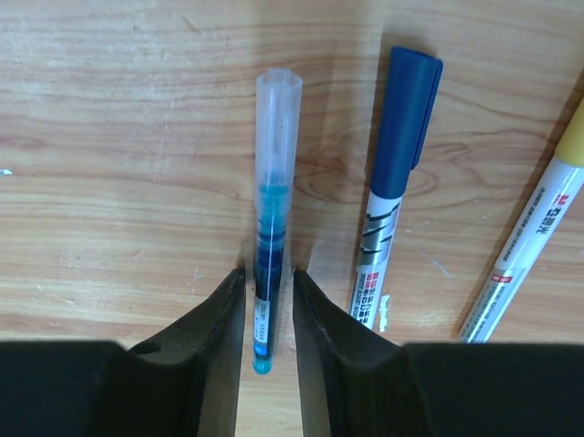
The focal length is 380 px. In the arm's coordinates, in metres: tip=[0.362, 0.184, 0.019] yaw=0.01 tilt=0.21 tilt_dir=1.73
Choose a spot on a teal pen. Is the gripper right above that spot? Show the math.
Teal pen: pixel (273, 193)
Spot straight below the gripper: (256, 278)
Gap right in the picture ≈ 0.007 m
Gap up in the picture ≈ 0.047 m
Picture right, in the arm's axes = (cos(yaw), sin(yaw)) = (cos(0.01), sin(0.01)) = (1.000, 0.010)
Picture up, in the arm's axes = (-sin(yaw), cos(yaw)) = (-0.010, 1.000)
Move = gap right × picture right + gap up × picture up = 0.007 × (1.000, 0.010) + 0.047 × (-0.010, 1.000) = (0.007, 0.047) m
Goal = tip + move = (0.362, 0.184) + (0.007, 0.047) = (0.369, 0.231) m
Length of the move = √(0.007² + 0.047²) = 0.048 m
Lined up (within 0.02 m)? 0.048 ≥ 0.02, so no
